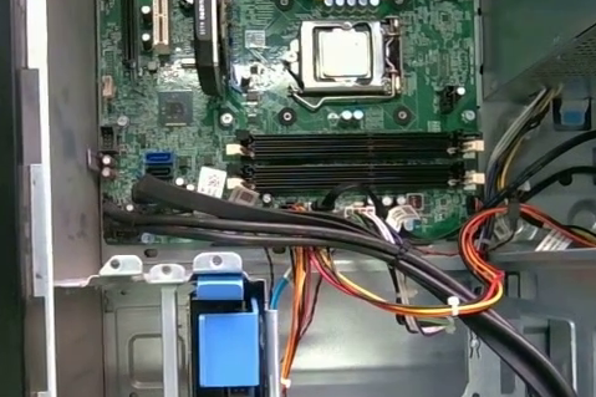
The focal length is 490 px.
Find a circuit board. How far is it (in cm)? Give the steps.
Position in the image: (154, 106)
Endpoints: (100, 87), (475, 75)
Span in the image = √((475 - 100)² + (87 - 75)²) = 375 px
Actual span ≈ 24.4 cm
Depth = focal length × actual span / span in the image = 490 × 24.4 / 375 = 31.9 cm
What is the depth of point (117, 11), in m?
0.313
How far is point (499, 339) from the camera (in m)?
0.235
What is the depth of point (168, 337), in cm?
17.8
